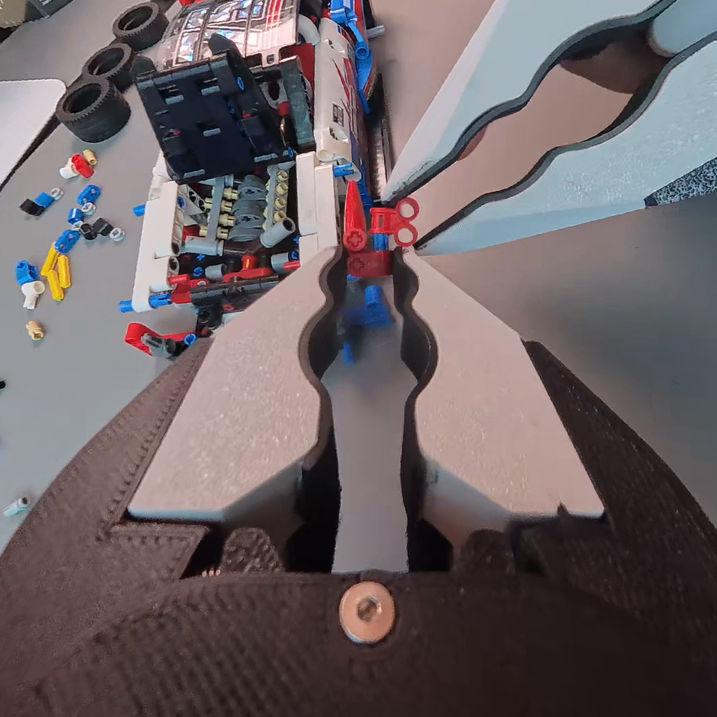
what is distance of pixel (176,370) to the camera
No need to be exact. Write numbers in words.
Nine centimetres.
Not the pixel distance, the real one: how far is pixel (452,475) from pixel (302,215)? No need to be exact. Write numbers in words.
Fourteen centimetres.
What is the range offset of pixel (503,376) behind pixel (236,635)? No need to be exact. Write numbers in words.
Three centimetres.
